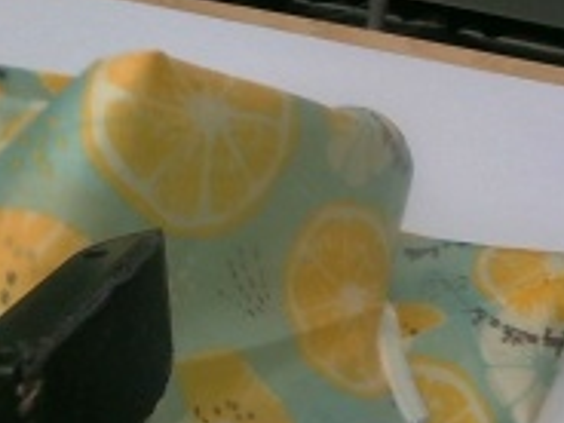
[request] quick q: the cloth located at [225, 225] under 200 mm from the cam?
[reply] Yes
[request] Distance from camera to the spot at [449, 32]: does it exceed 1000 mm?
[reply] Yes
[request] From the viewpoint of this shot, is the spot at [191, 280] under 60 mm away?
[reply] No
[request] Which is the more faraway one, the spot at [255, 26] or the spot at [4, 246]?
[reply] The spot at [255, 26] is the farther one.
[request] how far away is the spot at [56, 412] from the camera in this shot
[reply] I'd say 67 mm.
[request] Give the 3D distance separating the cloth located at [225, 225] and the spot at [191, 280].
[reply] About 13 mm, straight-line.
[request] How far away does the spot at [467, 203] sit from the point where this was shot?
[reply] Maybe 301 mm.
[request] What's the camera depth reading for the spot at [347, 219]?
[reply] The depth is 179 mm.
